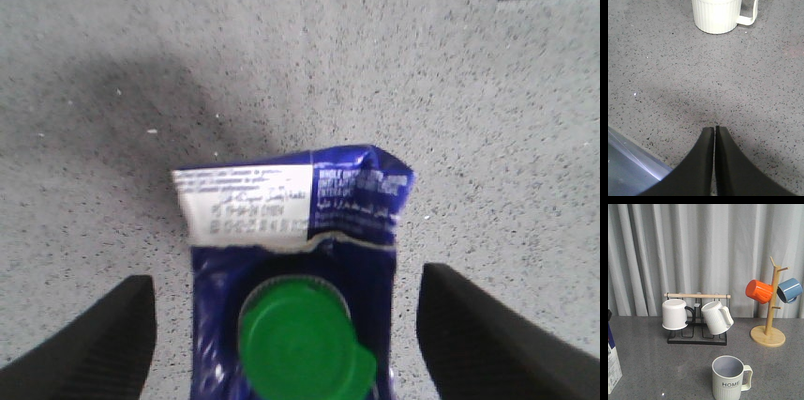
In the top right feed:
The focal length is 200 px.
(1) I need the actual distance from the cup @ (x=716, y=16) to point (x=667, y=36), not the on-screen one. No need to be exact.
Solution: approximately 8 cm
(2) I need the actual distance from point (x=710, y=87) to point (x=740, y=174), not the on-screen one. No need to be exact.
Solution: approximately 20 cm
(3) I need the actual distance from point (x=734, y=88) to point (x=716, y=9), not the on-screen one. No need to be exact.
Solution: approximately 12 cm
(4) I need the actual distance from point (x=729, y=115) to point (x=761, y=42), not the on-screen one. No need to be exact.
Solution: approximately 14 cm
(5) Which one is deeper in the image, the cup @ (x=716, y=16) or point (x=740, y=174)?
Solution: the cup @ (x=716, y=16)
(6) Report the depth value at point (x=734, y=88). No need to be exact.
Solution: approximately 26 cm
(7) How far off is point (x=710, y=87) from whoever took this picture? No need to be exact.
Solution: approximately 26 cm
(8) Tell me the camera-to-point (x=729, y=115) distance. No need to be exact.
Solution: approximately 24 cm
